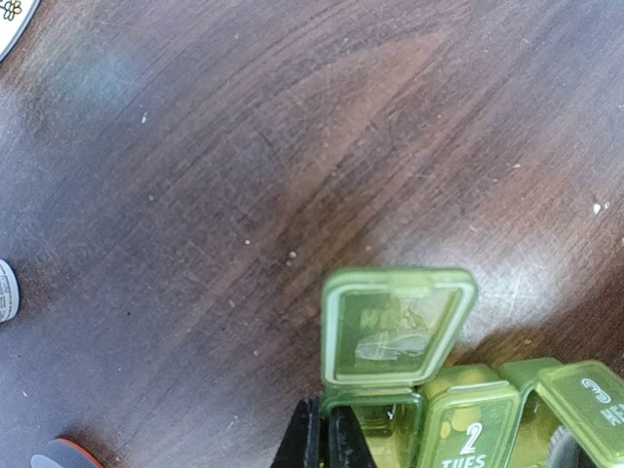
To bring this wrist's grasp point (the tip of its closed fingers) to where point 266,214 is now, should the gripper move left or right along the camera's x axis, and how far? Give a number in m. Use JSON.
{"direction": "left", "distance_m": 0.017}

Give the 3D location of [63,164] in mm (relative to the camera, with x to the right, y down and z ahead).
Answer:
(-103, -32, 102)

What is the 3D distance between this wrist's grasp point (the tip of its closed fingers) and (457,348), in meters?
0.049

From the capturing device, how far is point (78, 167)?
101 mm

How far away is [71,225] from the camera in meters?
0.104

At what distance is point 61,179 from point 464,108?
0.496 ft

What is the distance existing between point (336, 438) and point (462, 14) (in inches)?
5.37

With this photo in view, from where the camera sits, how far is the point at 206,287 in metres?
0.102

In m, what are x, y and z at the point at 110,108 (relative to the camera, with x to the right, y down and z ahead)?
(-0.078, -0.050, 0.098)

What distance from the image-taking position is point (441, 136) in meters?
0.093

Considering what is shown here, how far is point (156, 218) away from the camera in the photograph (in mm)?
101

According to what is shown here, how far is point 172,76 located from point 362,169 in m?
0.073

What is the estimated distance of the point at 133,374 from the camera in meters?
0.108

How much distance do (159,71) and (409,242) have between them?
0.104m

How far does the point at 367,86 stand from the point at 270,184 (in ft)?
0.141

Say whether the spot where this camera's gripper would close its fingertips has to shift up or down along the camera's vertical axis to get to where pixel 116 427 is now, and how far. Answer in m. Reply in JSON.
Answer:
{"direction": "down", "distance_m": 0.029}

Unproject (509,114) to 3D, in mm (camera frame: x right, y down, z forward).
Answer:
(63, -43, 91)

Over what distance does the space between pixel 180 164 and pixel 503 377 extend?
0.126 meters

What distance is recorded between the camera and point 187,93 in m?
0.096

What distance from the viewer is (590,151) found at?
89 mm

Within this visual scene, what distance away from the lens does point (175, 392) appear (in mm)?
107

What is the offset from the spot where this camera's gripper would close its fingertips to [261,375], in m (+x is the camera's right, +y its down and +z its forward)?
(-0.021, -0.008, 0.011)
